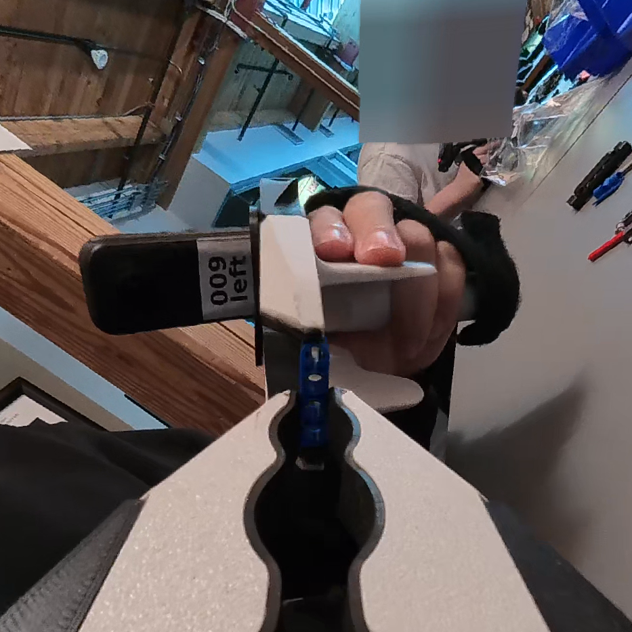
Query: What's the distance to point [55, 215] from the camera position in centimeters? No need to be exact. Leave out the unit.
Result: 98
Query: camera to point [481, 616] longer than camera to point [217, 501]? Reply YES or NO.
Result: NO
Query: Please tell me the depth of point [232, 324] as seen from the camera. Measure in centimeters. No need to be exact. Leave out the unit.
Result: 101
